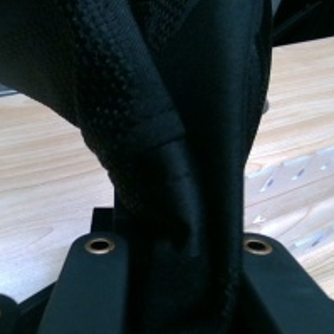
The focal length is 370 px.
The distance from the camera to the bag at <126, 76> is 6.7 cm.
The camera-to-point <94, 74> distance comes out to 6.7 cm.
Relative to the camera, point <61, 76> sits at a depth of 7.5 cm.
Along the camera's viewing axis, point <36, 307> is 6.5 cm out.
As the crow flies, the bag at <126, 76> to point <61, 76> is 1.7 cm.
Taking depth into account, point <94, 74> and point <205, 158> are 2.7 cm apart.
